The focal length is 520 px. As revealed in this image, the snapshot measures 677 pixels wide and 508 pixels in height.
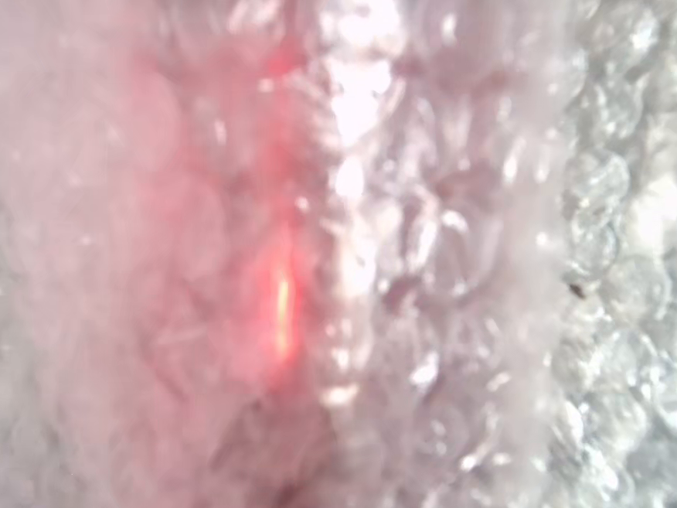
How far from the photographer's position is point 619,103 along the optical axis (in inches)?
3.90

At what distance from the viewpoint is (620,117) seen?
0.099 m

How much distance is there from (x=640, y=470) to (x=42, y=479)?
0.130m

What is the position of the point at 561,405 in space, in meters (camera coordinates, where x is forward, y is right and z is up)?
(0.103, 0.044, -0.028)

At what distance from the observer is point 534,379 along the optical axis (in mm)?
104

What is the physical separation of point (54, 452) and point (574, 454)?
0.114 meters

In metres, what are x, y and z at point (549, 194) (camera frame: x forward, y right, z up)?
(0.102, 0.040, 0.010)

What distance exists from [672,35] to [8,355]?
14.8cm

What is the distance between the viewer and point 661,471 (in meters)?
0.102

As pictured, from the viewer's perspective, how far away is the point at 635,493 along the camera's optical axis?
103 millimetres

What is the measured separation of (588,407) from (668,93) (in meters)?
0.056

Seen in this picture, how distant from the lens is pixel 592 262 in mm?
101

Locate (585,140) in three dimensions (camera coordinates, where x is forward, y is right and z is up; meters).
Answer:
(0.100, 0.046, 0.019)

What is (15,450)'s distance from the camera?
11.6cm

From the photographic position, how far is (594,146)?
3.94 inches

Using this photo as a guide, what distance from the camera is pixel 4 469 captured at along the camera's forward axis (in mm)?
116
